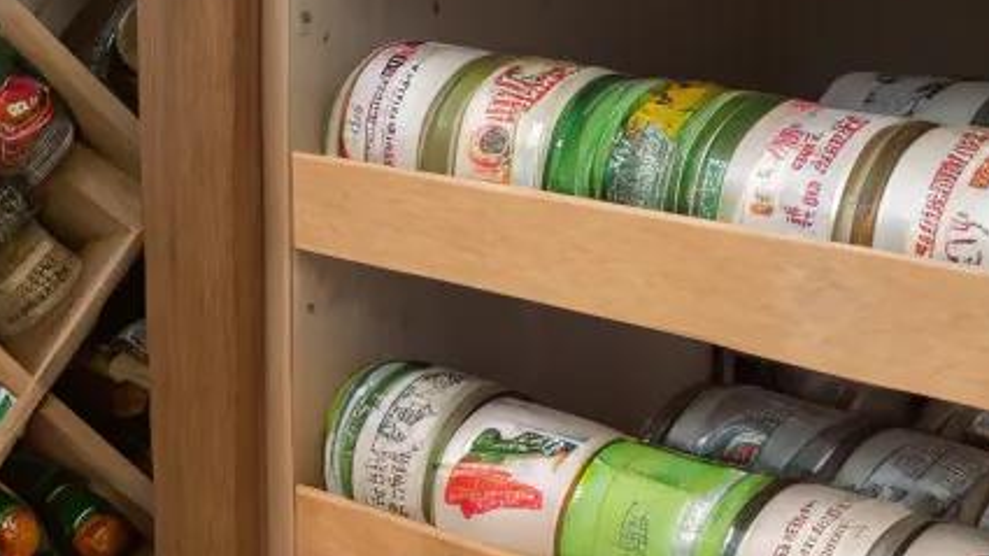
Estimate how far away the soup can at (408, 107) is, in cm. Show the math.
Edges: (328, 152), (492, 58)
Physical size ≈ 11.0 cm
Size in the image = √((492 − 328)² + (152 − 58)²) = 189 px
Focal length ≈ 2540 px
Depth = focal length × physical size / size in the image = 2540 × 11.0 / 189 = 147.8 cm
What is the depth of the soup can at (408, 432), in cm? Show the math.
Edges: (432, 366), (358, 506)
Physical size ≈ 9.5 cm
Size in the image = √((432 − 358)² + (506 − 366)²) = 158 px
Depth = focal length × physical size / size in the image = 2540 × 9.5 / 158 = 152.7 cm
